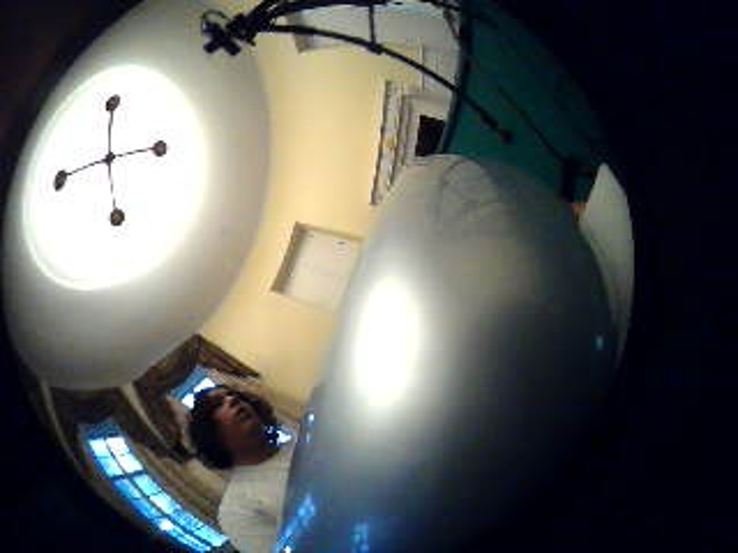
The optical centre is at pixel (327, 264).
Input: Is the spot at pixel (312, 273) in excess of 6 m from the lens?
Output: No
